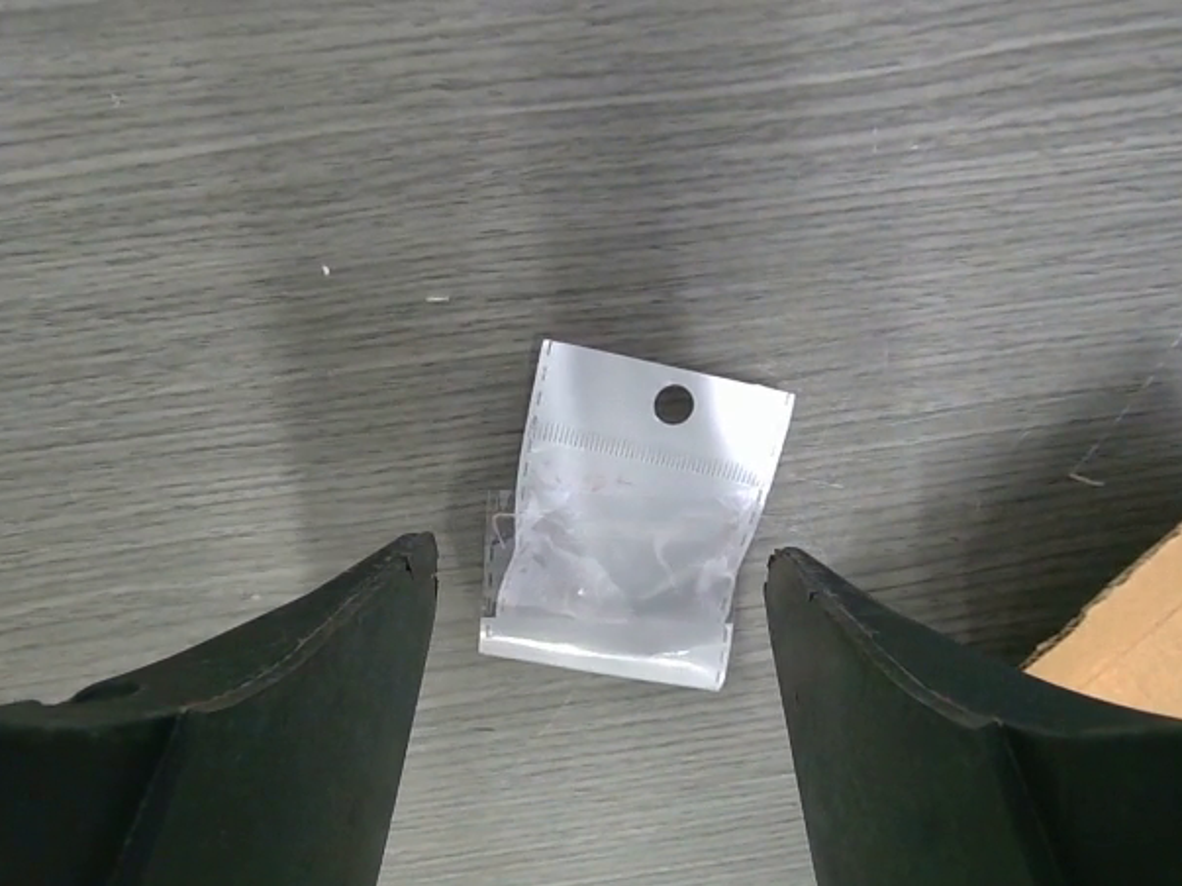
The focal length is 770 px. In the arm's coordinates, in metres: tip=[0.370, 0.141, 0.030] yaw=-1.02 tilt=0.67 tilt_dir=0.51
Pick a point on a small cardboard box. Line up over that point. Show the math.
Small cardboard box: at (1151, 647)
Spot straight below the gripper: (597, 539)
Offset right in the picture ≈ 0.124 m
Offset up in the picture ≈ -0.025 m
Picture right, in the arm's axes = (cos(yaw), sin(yaw)) = (cos(-1.02), sin(-1.02)) = (0.523, -0.852)
Picture up, in the arm's axes = (-sin(yaw), cos(yaw)) = (0.852, 0.523)
Move = offset right × picture right + offset up × picture up = 0.124 × (0.523, -0.852) + (-0.025) × (0.852, 0.523) = (0.044, -0.119) m
Goal = tip + move = (0.370, 0.141) + (0.044, -0.119) = (0.414, 0.022) m
Length of the move = √(0.044² + (-0.119)²) = 0.127 m
Lined up before the move (within 0.02 m)? 0.127 ≥ 0.02, so no
